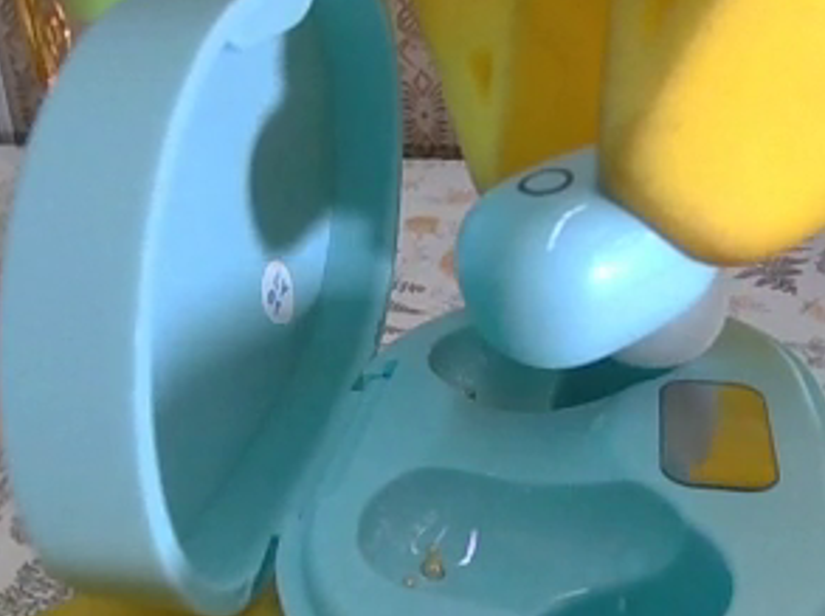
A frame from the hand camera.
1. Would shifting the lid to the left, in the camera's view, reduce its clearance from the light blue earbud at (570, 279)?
No
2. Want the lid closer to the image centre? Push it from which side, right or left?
Left
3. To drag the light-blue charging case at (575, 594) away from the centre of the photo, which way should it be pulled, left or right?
Right
